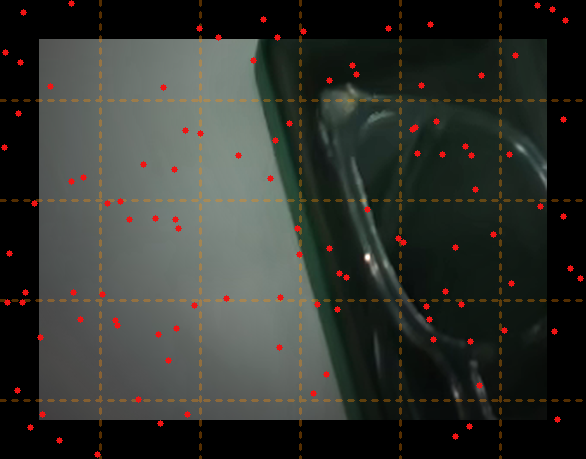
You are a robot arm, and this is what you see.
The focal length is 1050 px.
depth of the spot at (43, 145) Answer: 23.7 cm
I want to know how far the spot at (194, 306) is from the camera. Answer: 23.2 cm
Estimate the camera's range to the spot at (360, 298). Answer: 22.0 cm
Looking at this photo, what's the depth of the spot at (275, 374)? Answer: 23.1 cm
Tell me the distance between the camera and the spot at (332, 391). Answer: 23.2 cm
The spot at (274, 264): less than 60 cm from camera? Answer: yes
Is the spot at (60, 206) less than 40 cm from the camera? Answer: yes
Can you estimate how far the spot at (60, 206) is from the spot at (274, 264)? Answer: 4.8 cm
